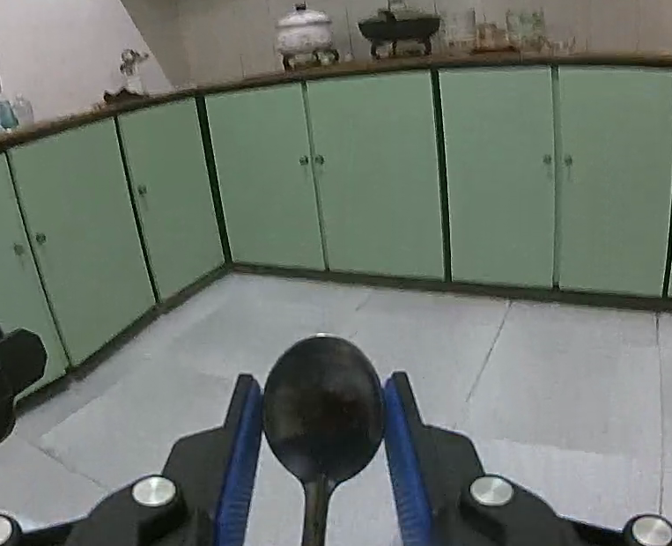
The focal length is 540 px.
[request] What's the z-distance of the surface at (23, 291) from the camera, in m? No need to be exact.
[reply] Approximately 1.35 m.
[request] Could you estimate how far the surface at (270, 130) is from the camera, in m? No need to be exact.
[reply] Roughly 1.89 m.
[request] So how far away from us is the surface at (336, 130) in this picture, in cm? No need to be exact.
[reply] 177 cm or so.
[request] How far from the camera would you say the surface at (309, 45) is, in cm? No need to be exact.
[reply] Around 191 cm.
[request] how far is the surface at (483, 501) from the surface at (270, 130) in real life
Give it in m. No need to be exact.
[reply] I get 1.91 m.
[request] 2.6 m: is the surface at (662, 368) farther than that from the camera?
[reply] no
